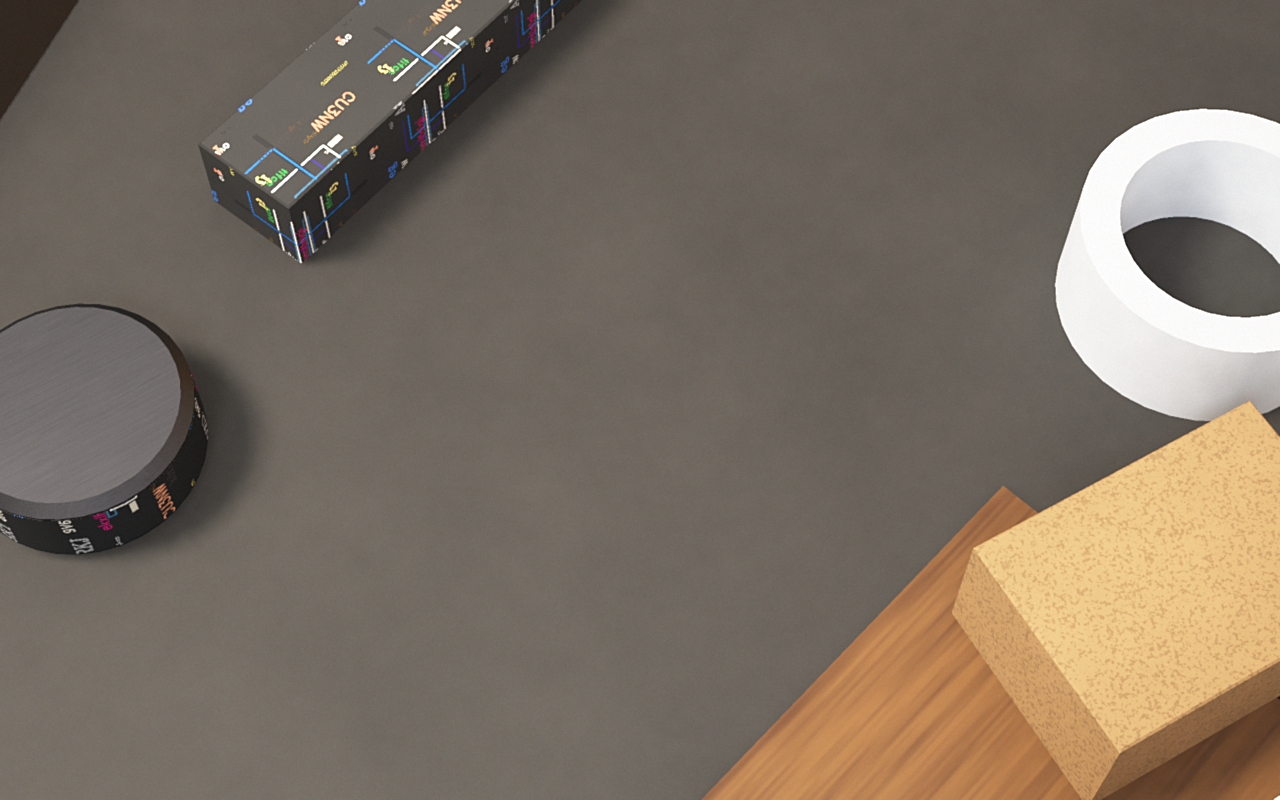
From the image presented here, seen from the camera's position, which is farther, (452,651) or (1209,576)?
(452,651)

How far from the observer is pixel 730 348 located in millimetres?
759

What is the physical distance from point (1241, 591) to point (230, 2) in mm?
458

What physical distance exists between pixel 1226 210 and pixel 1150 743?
9.30 inches

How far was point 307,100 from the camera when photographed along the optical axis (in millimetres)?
768

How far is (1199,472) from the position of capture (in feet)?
2.208

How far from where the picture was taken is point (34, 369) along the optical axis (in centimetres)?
71.2

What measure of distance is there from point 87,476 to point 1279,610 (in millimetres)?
389

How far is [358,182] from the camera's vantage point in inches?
30.51

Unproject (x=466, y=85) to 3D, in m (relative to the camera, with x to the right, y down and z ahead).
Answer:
(-0.067, -0.122, 0.801)

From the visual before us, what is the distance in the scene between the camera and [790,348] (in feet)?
2.491

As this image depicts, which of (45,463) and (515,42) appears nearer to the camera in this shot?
(45,463)

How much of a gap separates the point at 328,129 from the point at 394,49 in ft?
0.143

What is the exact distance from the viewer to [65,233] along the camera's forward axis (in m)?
0.782

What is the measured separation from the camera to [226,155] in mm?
755

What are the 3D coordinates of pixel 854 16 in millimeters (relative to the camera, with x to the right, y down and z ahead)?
(87, -155, 838)

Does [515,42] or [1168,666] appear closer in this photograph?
[1168,666]
